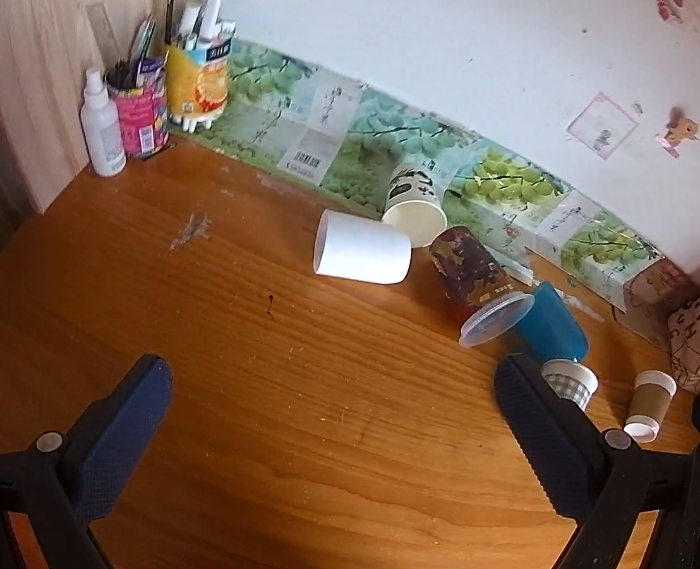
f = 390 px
The distance from the camera to the spot at 480,59 is 36 centimeters.
From the viewpoint of this photo, the spot at 287,110 is 48 centimeters away.
Comparing the spot at 556,331 with the spot at 464,539, the nearer to the camera is the spot at 464,539.
In this image, the depth of the spot at 388,442 is roughly 33 centimeters.
The distance from the camera to the spot at 460,296 comes out to 38 centimeters.
Along the camera's viewing axis, the spot at 580,94 is 35 centimeters out.
